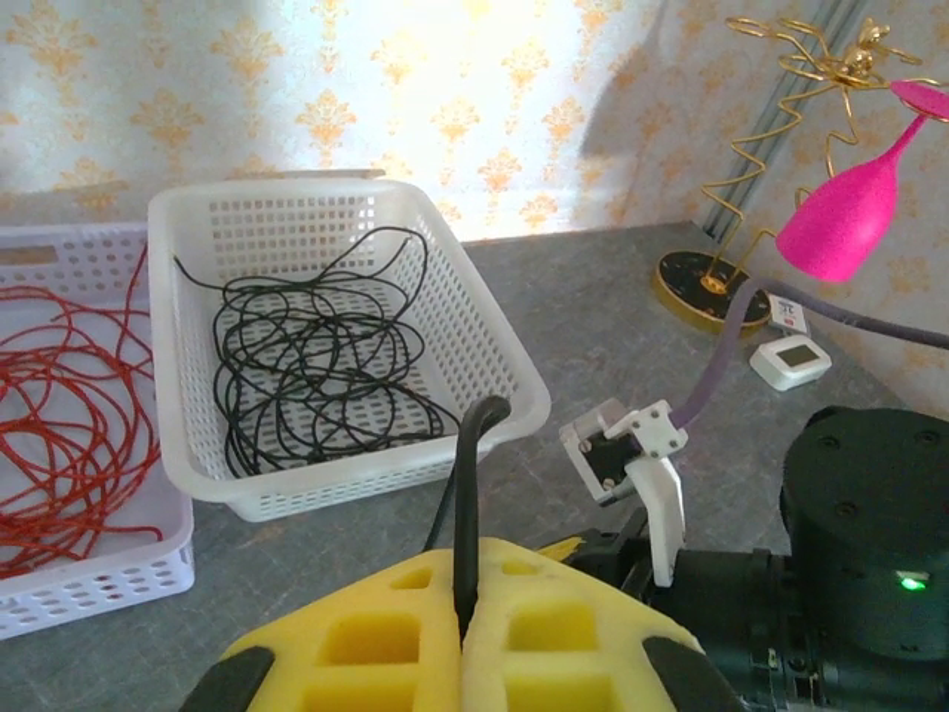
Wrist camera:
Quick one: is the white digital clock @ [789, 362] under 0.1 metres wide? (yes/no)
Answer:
Yes.
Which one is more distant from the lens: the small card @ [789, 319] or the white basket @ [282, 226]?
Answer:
The small card.
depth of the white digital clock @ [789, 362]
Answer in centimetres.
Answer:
About 66.1 centimetres.
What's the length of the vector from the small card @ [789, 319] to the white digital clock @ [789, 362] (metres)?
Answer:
About 0.117 metres.
